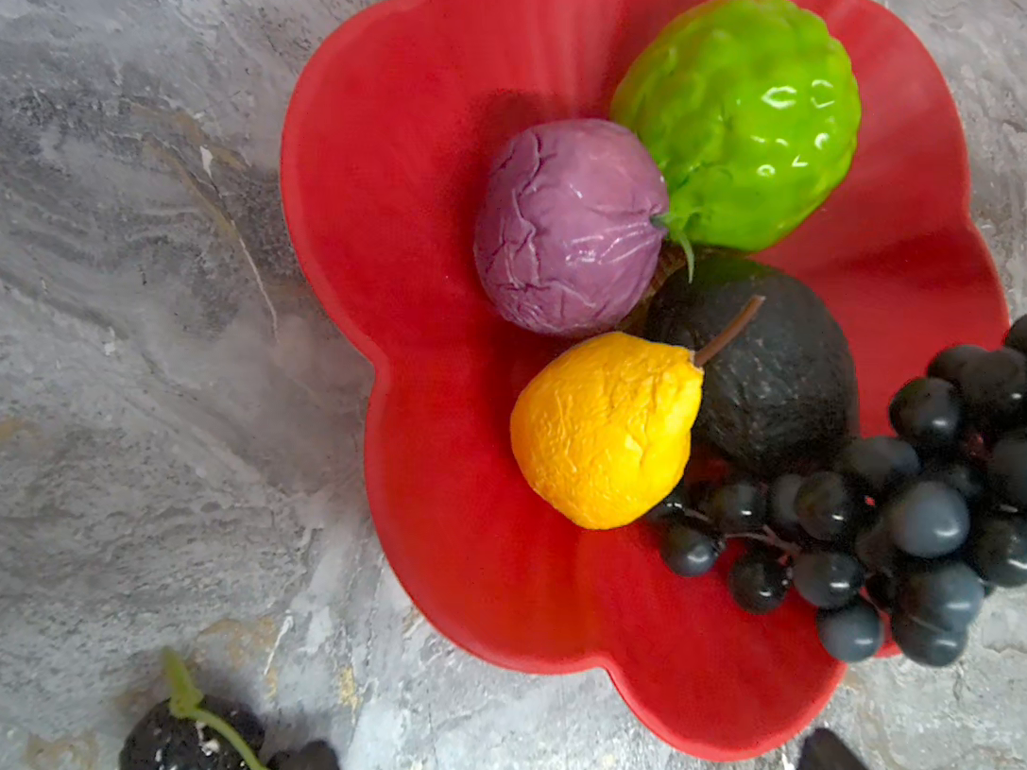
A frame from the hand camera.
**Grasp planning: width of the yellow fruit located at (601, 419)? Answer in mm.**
51 mm

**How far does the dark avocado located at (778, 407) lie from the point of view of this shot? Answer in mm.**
189 mm

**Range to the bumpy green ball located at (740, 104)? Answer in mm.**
178 mm

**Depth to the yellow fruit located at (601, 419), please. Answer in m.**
0.170 m

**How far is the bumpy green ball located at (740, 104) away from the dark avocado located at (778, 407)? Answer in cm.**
8.1 cm

